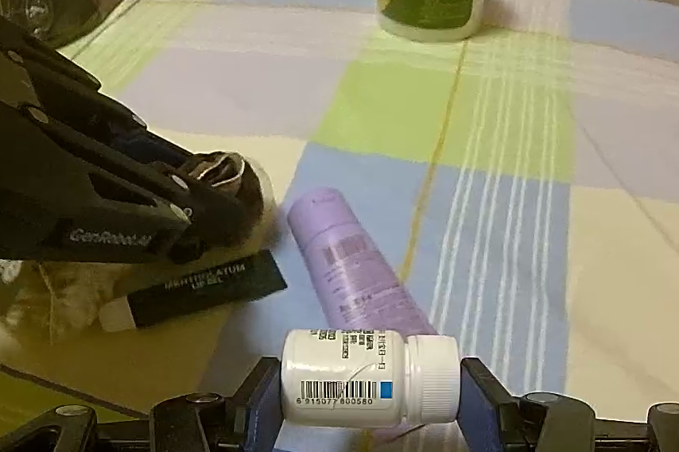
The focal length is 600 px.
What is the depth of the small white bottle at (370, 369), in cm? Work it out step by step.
Physical size: about 2.3 cm
Edge pixels: (369, 430), (371, 330)
Apparent size = sqrt((371 - 369)^2 + (430 - 330)^2) = 100 px
Distance from the camera = focal length * physical size / apparent size = 600 * 2.3 / 100 = 13.8 cm
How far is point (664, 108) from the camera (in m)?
0.36
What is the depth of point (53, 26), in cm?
40.3
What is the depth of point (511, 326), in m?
0.25
